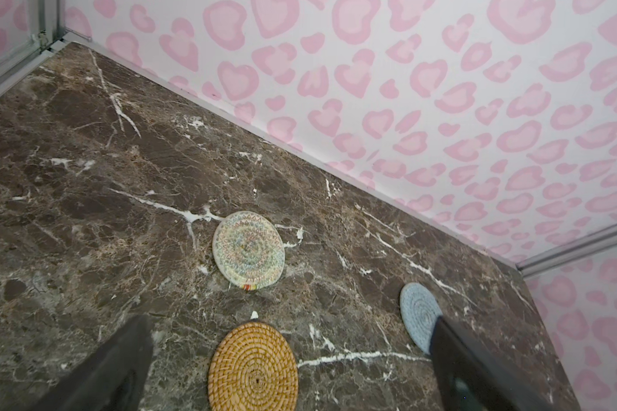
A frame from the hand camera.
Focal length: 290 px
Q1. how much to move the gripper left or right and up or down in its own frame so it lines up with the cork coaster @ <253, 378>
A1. left 3.5 cm / down 25.3 cm

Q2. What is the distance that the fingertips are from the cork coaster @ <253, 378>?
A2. roughly 28.6 cm

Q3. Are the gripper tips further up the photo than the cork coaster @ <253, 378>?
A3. yes

